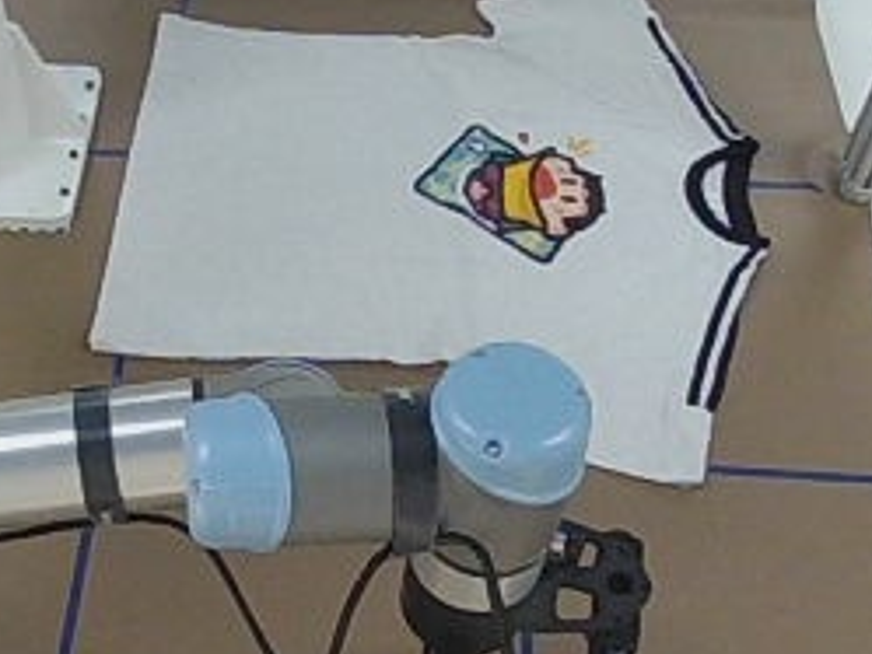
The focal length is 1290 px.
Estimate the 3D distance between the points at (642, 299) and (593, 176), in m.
0.187
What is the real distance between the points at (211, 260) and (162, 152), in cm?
18.0
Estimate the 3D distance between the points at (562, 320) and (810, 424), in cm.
26.3
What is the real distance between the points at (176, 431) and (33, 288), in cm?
68.5
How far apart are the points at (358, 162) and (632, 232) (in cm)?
31.5
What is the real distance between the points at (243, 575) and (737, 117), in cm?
84.7
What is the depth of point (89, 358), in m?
1.305
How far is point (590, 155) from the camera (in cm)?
148.3
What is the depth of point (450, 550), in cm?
66.3
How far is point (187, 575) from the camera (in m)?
1.161
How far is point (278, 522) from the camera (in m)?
0.613
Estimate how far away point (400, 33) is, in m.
1.623
